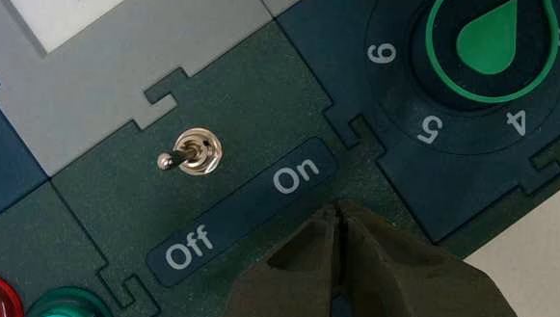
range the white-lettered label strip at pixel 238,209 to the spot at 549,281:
18.6 cm
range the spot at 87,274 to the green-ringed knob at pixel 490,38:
15.9 cm
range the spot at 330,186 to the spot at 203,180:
4.5 cm
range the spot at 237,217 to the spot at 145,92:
5.6 cm
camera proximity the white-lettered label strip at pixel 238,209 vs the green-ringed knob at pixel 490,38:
the green-ringed knob
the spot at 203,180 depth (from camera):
15.2 cm
